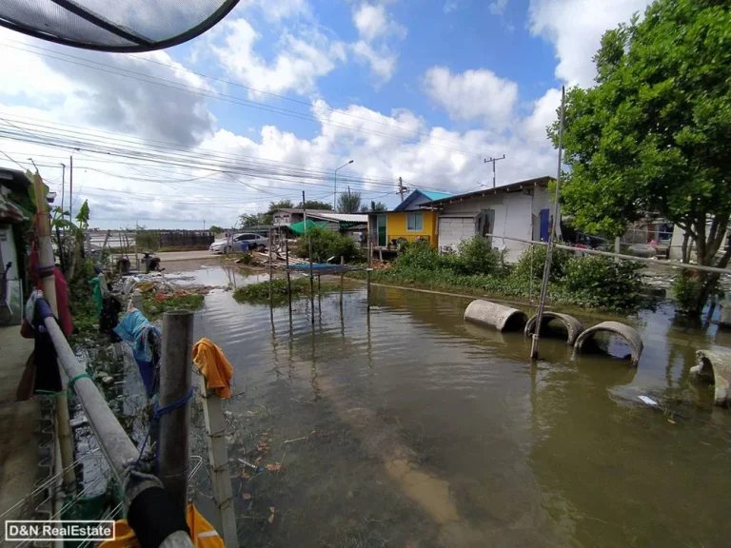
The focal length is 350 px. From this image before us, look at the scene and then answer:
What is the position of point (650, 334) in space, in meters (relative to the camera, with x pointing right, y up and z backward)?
(7.67, -1.63, -9.46)

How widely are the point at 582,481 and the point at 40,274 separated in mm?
6135

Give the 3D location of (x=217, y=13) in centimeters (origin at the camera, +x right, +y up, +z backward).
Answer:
(-85, 150, -202)

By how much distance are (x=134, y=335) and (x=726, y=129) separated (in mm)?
11462

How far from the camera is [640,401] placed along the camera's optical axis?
5.94 m

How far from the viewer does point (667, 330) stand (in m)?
9.80

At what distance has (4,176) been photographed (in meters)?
7.73

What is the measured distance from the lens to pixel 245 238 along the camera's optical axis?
1214 inches

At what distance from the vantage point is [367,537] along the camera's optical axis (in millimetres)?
3361

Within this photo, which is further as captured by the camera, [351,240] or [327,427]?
[351,240]

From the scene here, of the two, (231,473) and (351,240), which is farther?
(351,240)

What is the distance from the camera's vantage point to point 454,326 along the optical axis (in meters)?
10.4

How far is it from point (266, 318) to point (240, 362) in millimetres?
3634

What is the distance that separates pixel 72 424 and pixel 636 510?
686cm

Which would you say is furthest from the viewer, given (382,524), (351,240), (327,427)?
(351,240)

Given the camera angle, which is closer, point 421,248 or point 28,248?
point 28,248

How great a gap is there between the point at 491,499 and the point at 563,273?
38.7ft

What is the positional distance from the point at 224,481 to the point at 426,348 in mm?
6235

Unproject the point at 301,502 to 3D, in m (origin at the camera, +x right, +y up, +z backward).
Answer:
(-0.69, -2.44, -3.75)

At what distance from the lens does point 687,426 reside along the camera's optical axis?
5.21 m

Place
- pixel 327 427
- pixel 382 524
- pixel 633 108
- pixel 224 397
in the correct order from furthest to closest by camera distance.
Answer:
pixel 633 108
pixel 327 427
pixel 382 524
pixel 224 397

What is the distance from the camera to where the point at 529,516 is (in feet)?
11.9

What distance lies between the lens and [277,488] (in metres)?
3.94
